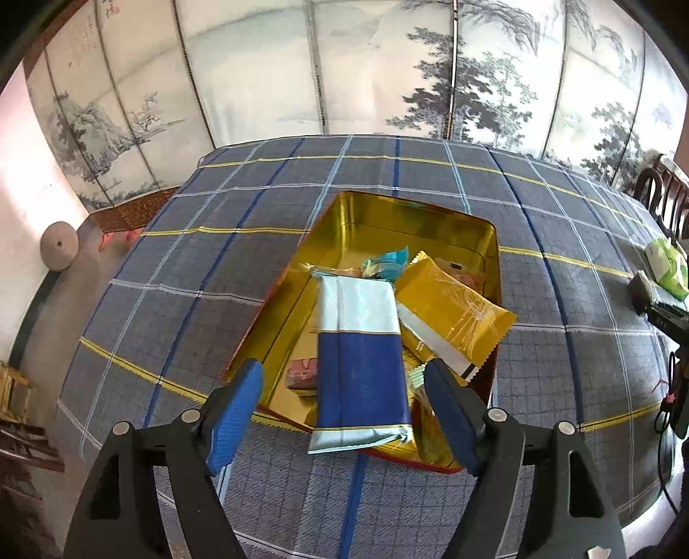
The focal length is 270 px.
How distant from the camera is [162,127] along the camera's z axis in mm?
842

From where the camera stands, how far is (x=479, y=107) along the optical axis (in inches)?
28.06

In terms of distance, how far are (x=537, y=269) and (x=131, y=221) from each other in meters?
2.068

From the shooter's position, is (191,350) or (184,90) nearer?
(191,350)

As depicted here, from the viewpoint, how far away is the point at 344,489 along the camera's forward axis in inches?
6.12

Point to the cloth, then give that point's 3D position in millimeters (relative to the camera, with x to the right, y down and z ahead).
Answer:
(172, 310), at (-199, 21, 264)

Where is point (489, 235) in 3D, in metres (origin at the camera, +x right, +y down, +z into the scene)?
(0.152, -0.059, 0.241)

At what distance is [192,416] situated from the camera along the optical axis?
0.067 m

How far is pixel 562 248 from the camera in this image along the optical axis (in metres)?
0.277

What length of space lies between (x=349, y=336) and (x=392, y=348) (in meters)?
0.028

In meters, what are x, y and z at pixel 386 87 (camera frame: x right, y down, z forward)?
(0.155, -0.740, 0.735)

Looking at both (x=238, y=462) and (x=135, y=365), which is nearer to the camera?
(x=238, y=462)

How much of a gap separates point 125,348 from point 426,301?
335 mm

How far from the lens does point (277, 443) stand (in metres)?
0.179

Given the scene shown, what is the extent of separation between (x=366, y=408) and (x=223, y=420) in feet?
0.278

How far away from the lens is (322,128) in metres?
0.927

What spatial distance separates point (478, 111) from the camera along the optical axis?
0.725 m

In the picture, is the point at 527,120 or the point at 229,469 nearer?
the point at 229,469

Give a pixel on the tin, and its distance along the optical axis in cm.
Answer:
(414, 215), 27.5 cm

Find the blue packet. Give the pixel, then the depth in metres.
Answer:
(362, 357), 0.152 metres
